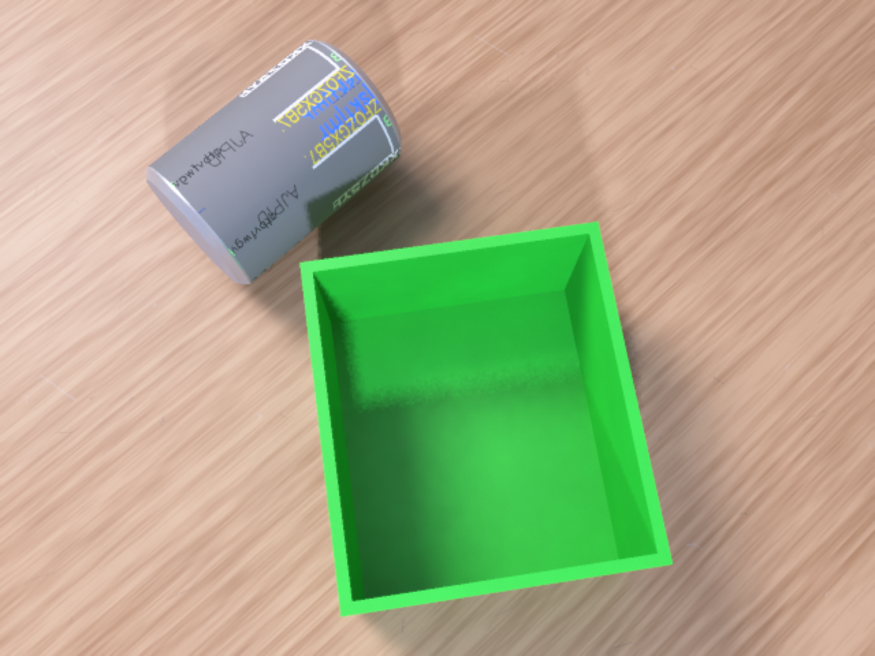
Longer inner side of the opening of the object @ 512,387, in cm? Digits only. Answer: 13.9
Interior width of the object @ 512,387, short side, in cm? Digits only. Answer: 12.3
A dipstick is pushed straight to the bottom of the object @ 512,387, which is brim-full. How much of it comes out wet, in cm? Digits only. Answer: 7.6
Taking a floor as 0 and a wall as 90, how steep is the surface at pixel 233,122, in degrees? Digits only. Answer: 22
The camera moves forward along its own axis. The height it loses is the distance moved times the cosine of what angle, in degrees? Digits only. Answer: 17
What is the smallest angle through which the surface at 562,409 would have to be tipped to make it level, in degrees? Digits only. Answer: 0
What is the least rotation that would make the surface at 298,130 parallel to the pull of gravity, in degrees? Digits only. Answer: 72
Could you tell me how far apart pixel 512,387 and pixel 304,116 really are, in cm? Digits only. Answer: 16.7
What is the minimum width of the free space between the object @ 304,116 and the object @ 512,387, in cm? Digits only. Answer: 2.8
